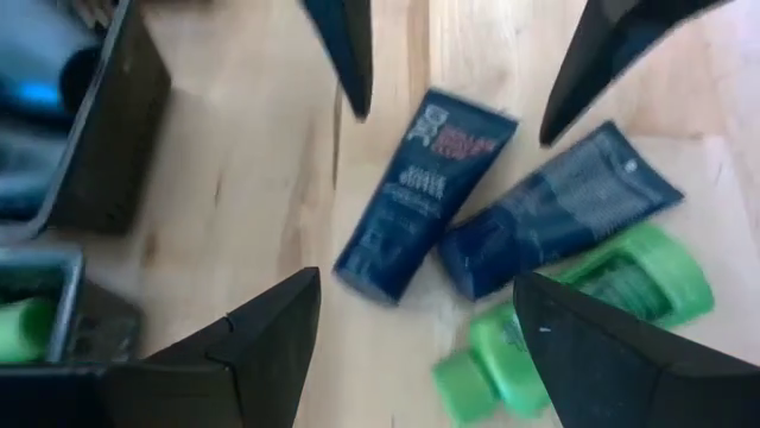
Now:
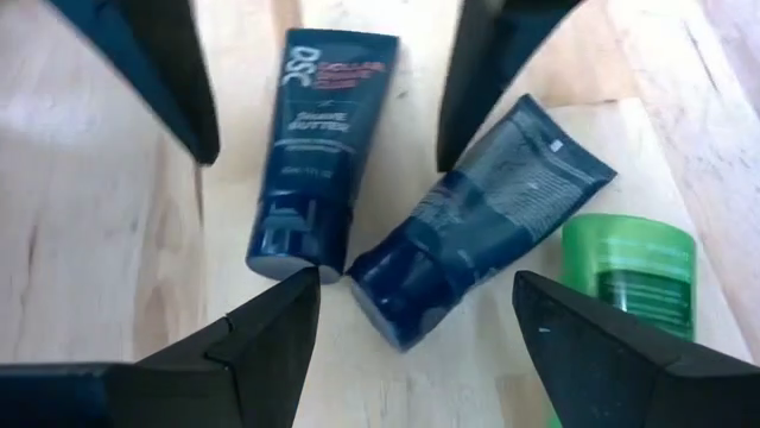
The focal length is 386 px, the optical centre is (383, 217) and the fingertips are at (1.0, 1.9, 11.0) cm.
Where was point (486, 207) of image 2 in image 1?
[558, 206]
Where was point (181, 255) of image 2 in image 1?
[317, 210]
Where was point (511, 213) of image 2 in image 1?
[578, 214]
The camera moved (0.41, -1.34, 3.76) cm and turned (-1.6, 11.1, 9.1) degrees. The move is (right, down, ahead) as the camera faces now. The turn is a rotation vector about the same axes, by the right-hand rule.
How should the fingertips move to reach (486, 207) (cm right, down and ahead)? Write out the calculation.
In image 1: (558, 206)
Lens distortion: small
With the camera's turn undone = (558, 206) rotated by (1.6, -11.1, -9.1) degrees = (470, 176)
Shift in y = 176 - 207 = -31 px
Pixels from centre = 176 - 217 = -41 px
Depth = (focal length · move down - pixels from centre · move ahead) / shift = (386 · (-1.34) - (-41) · 3.76) / (-31) = (-517.24 - (-154.16)) / (-31) = -363.08 / (-31) = 11.7 cm
Right of the camera = (x - centre x) · depth / focal length = (486 - 383) · 11.7 / 386 = 3.1 cm
Down from the camera = (y - centre y) · depth / focal length = (207 - 217) · 11.7 / 386 = -0.3 cm
From the fingertips = (right, down, depth) - fingertips = (3.1, -0.3, 11.7) - (1.0, 1.9, 11.0) = (2.1, -2.2, 0.7) cm
Is that point where the fingertips would close? no
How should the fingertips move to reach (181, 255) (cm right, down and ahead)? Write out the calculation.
In image 1: (317, 210)
Lens distortion: small
With the camera's turn undone = (317, 210) rotated by (1.6, -11.1, -9.1) degrees = (235, 216)
Shift in x = 235 - 181 = 54 px
Pixels from centre = 235 - 383 = -148 px
Depth = (focal length · move right - pixels from centre · move ahead) / shift = (386 · 0.41 - (-148) · 3.76) / 54 = (158.26 - (-556.48)) / 54 = 714.74 / 54 = 13.2 cm
Right of the camera = (x - centre x) · depth / focal length = (181 - 383) · 13.2 / 386 = -6.9 cm
Down from the camera = (y - centre y) · depth / focal length = (255 - 217) · 13.2 / 386 = 1.3 cm
From the fingertips = (right, down, depth) - fingertips = (-6.9, 1.3, 13.2) - (1.0, 1.9, 11.0) = (-7.9, -0.6, 2.2) cm
Is that point where the fingertips would close? no
